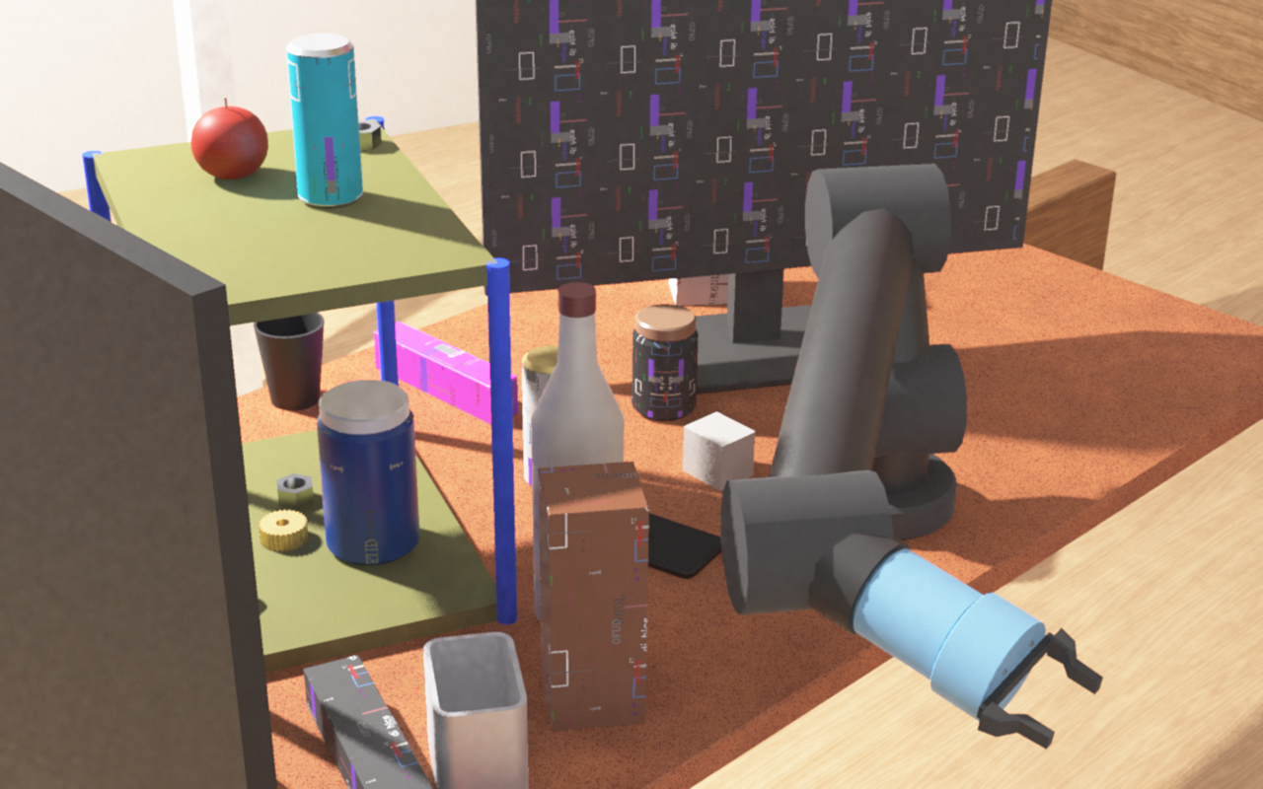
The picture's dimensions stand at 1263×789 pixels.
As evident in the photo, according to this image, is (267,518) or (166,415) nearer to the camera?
(166,415)

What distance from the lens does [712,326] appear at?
205.7 cm

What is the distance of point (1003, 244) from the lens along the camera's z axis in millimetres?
2031

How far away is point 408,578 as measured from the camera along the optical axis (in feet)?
5.218

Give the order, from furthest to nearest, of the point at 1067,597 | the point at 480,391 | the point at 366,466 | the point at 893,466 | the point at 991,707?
the point at 1067,597 > the point at 480,391 > the point at 893,466 > the point at 366,466 > the point at 991,707

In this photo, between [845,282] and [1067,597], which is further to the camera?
[1067,597]

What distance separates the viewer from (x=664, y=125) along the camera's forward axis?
187.2cm

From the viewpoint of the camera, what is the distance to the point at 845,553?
1339mm

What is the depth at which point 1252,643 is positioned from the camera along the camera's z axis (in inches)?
117.65

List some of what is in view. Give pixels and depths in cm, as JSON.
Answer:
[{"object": "gear", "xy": [283, 531], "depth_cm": 162.4}, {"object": "jar", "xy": [664, 362], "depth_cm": 184.4}]

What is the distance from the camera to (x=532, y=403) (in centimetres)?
171.2

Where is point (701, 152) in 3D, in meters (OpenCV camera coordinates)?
(0.072, -0.249, 1.895)

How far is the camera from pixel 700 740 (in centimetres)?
142.7

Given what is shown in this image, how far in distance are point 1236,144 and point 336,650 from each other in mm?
4137

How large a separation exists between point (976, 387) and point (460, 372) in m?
0.547

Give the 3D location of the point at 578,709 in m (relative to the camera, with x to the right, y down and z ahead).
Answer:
(-0.041, 0.244, 1.427)

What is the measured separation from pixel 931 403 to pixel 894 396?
0.114ft

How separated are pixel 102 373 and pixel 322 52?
49.3 centimetres
